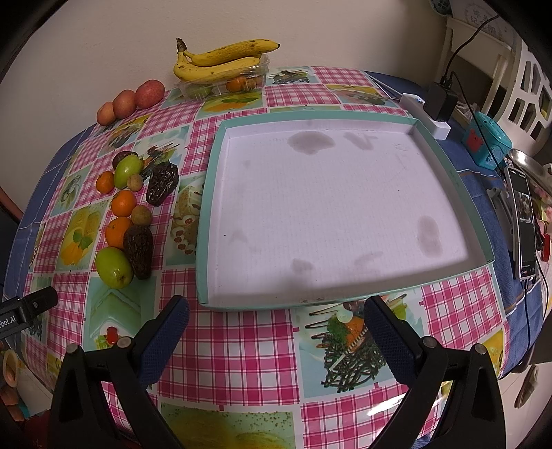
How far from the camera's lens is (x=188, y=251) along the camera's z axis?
7.88 inches

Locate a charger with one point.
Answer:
[440, 102]

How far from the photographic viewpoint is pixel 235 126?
257 millimetres

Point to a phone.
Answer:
[524, 221]

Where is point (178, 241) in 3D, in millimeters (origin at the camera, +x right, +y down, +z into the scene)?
(-101, 5, 206)

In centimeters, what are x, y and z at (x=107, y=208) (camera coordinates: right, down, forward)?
(-25.0, -4.3, 24.2)

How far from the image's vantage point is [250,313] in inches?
6.65

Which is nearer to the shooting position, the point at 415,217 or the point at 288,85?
the point at 415,217

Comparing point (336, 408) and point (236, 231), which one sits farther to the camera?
point (236, 231)

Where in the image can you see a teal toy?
(493, 137)

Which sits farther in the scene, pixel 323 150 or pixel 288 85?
pixel 288 85

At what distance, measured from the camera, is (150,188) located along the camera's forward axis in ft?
0.712

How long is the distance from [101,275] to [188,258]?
0.102m

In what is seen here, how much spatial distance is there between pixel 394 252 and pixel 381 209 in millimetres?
49

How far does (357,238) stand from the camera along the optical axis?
19.0 cm

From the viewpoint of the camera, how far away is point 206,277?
162mm

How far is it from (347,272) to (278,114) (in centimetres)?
21.4

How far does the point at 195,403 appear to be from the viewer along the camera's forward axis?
0.128m

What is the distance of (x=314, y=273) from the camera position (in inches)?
7.04

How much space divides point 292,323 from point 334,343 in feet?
0.128
